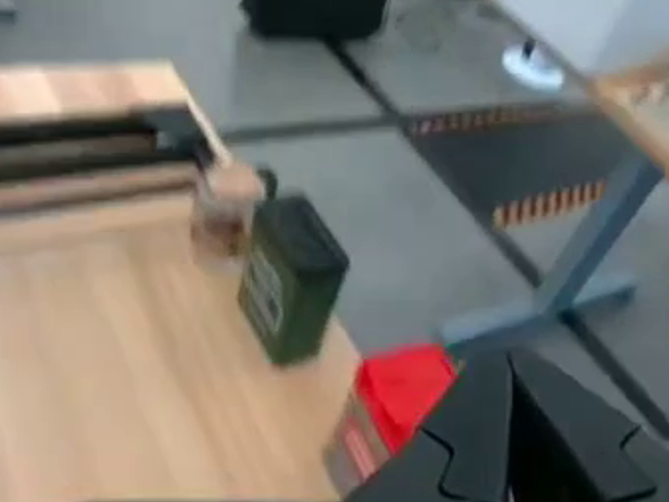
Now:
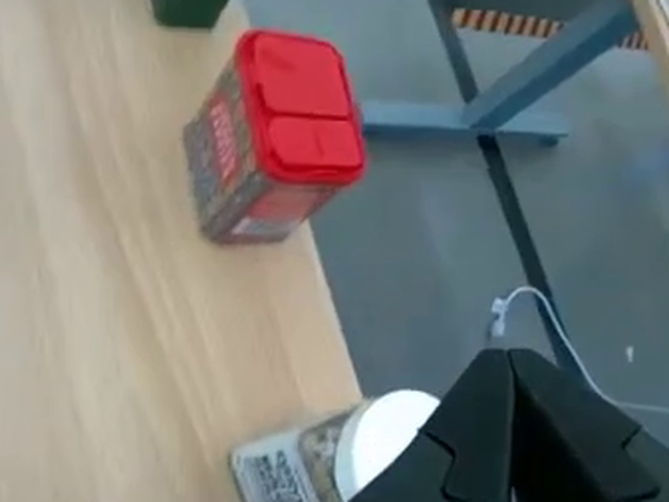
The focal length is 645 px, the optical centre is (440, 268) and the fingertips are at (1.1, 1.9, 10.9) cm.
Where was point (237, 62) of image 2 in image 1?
[357, 389]
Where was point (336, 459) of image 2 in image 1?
out of view
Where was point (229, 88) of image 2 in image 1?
[355, 414]
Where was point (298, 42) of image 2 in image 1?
[402, 358]
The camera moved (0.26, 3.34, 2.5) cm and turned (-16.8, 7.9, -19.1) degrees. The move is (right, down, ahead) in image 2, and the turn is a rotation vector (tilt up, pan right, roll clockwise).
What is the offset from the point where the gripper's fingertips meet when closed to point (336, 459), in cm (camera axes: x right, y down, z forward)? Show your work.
In image 1: out of view, so can't triangulate
Depth ≈ 21.2 cm
Right of the camera = (x − centre x) × depth / focal length = (336 − 440) × 21.2 / 645 = -3.4 cm
Down from the camera = (y − centre y) × depth / focal length = (459 − 268) × 21.2 / 645 = 6.3 cm
Offset = (right, down, depth) − fingertips = (-3.4, 6.3, 21.2) − (1.1, 1.9, 10.9) = (-4.5, 4.4, 10.3) cm
Between the fingers? no
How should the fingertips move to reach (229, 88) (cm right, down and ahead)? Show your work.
In image 1: (355, 414)
Lens distortion: small
With the camera's turn undone = (355, 414) rotated by (16.8, -7.9, 19.1) degrees = (253, 176)
Shift in y = 176 − 88 = 88 px
Pixels from centre = 176 − 268 = -92 px
Depth = (focal length × move down − pixels from centre × move ahead) / shift = (645 × 3.34 − (-92) × 2.5) / 88 = (2154.3 − (-230)) / 88 = 2384.3 / 88 = 27.1 cm
Right of the camera = (x − centre x) × depth / focal length = (229 − 440) × 27.1 / 645 = -8.9 cm
Down from the camera = (y − centre y) × depth / focal length = (88 − 268) × 27.1 / 645 = -7.6 cm
Offset = (right, down, depth) − fingertips = (-8.9, -7.6, 27.1) − (1.1, 1.9, 10.9) = (-10.0, -9.5, 16.2) cm
Between the fingers? no
